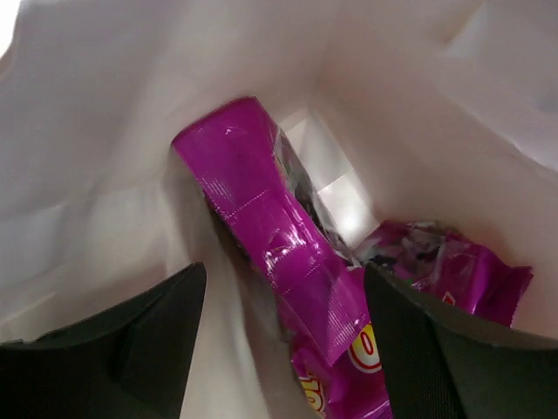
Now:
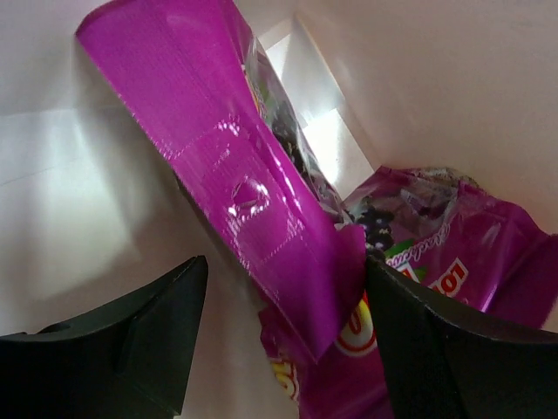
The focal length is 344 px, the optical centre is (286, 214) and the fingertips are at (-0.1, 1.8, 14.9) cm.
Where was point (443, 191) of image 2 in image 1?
[434, 239]
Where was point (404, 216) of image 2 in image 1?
[405, 261]
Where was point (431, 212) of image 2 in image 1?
[426, 256]
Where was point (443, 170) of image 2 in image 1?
[432, 222]
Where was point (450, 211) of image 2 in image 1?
[440, 255]
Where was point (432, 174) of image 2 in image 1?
[425, 225]
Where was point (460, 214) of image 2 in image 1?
[447, 256]
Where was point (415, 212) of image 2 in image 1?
[414, 257]
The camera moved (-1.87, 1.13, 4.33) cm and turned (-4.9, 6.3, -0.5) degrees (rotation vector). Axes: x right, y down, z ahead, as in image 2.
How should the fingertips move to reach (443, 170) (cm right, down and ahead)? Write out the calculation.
Same point in image 1: (432, 222)
Lens distortion: small
Corrected for the turn = (432, 222) rotated by (4.9, -6.3, 0.5) degrees = (389, 194)
Disparity in x = 389 - 443 = -54 px
Pixels from centre = 389 - 286 = 103 px
Depth = (focal length · move right - pixels from centre · move ahead) / disparity = (344 · (-1.87) - 103 · 4.33) / (-54) = (-643.28 - 445.99) / (-54) = -1089.27 / (-54) = 20.2 cm
Right of the camera = (x - centre x) · depth / focal length = (443 - 286) · 20.2 / 344 = 9.2 cm
Down from the camera = (y - centre y) · depth / focal length = (170 - 214) · 20.2 / 344 = -2.6 cm
Offset = (right, down, depth) - fingertips = (9.2, -2.6, 20.2) - (-0.1, 1.8, 14.9) = (9.3, -4.4, 5.3) cm
Between the fingers? no
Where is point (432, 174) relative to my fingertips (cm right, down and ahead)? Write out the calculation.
Same point in image 1: (425, 225)
Lens distortion: small
Corrected for the turn = (425, 225) rotated by (4.9, -6.3, 0.5) degrees = (383, 197)
Disparity in x = 383 - 432 = -49 px
Pixels from centre = 383 - 286 = 97 px
Depth = (focal length · move right - pixels from centre · move ahead) / disparity = (344 · (-1.87) - 97 · 4.33) / (-49) = (-643.28 - 420.01) / (-49) = -1063.29 / (-49) = 21.7 cm
Right of the camera ≈ 9.3 cm
Down from the camera ≈ -2.6 cm
Offset = (right, down, depth) - fingertips = (9.3, -2.6, 21.7) - (-0.1, 1.8, 14.9) = (9.4, -4.4, 6.8) cm
Between the fingers? no
